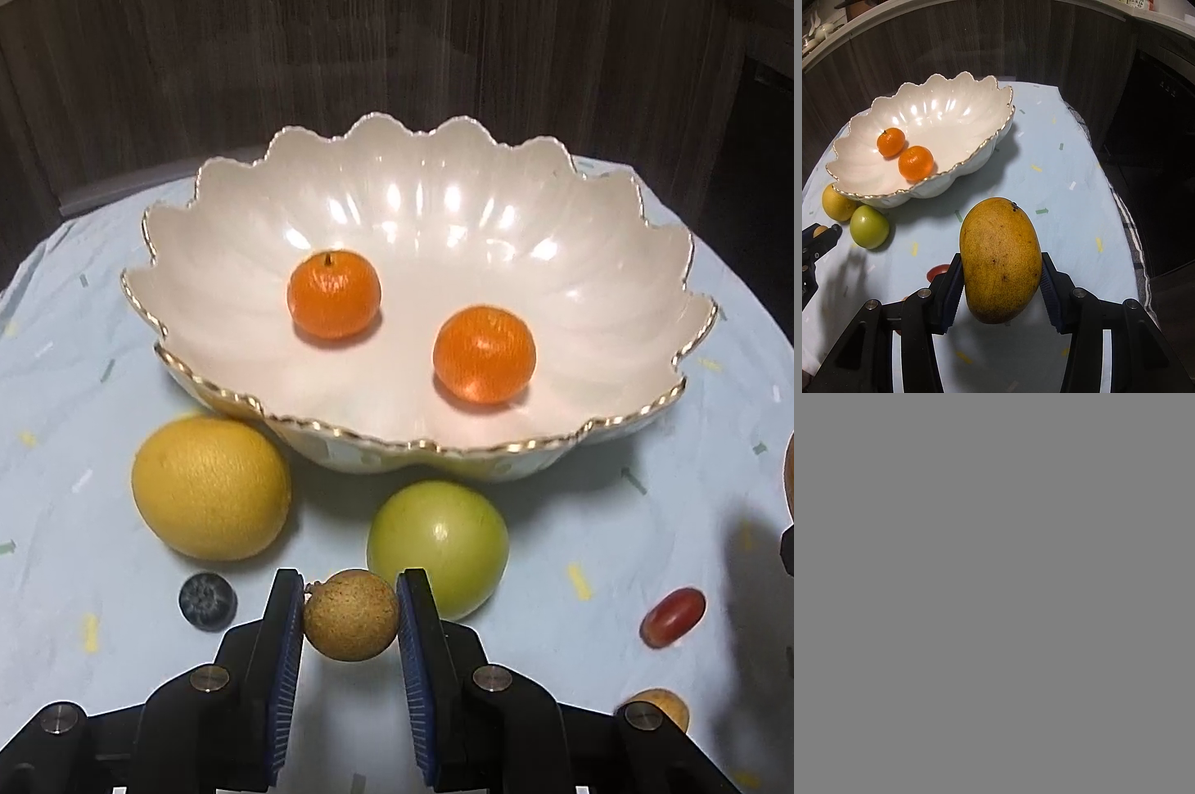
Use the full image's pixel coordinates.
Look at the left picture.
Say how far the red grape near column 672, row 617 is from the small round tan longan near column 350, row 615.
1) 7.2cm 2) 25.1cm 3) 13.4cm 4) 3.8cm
3
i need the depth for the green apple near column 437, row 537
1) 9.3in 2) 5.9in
2
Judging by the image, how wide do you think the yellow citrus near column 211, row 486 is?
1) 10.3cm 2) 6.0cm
2
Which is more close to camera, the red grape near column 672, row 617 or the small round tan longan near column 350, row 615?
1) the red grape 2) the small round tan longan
2
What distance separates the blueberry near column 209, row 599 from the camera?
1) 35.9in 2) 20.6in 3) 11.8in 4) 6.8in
4
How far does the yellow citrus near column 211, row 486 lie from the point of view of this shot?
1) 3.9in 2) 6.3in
2
